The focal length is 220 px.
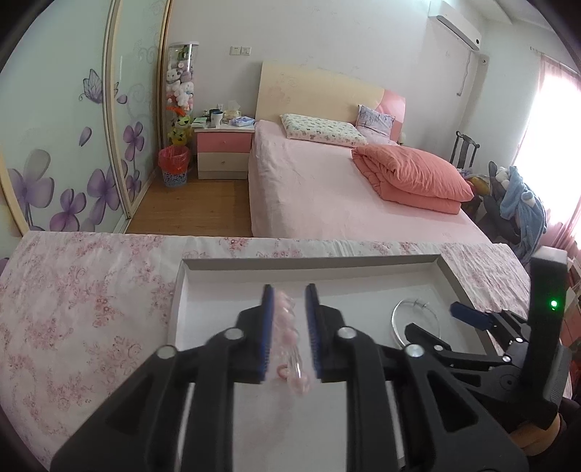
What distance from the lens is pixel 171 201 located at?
146.0 cm

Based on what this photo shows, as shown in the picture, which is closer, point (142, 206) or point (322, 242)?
point (322, 242)

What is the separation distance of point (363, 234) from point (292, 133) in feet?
3.251

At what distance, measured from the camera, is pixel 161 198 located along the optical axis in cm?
147.0

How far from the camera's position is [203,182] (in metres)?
1.699

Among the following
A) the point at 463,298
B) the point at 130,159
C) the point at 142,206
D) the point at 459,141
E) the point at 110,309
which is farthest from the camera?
the point at 459,141

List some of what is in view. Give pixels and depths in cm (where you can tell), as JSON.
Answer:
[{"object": "pink bead bracelet", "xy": [291, 349]}, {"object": "bangle", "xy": [414, 320]}, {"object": "shallow grey tray", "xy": [312, 262], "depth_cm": 22.2}]

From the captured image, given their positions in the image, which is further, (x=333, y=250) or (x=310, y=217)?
(x=310, y=217)

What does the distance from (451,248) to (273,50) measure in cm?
194.2

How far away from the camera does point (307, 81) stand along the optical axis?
5.134 ft

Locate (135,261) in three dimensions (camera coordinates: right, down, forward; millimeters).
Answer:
(-175, 28, 210)

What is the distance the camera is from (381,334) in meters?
0.197

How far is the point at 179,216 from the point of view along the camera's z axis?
4.463ft

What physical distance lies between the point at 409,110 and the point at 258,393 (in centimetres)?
266.6

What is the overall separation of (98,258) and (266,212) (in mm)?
769

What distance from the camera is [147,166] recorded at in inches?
58.09

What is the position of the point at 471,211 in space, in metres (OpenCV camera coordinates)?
(2.021, -0.280, 1.857)

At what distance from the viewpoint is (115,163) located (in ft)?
3.193
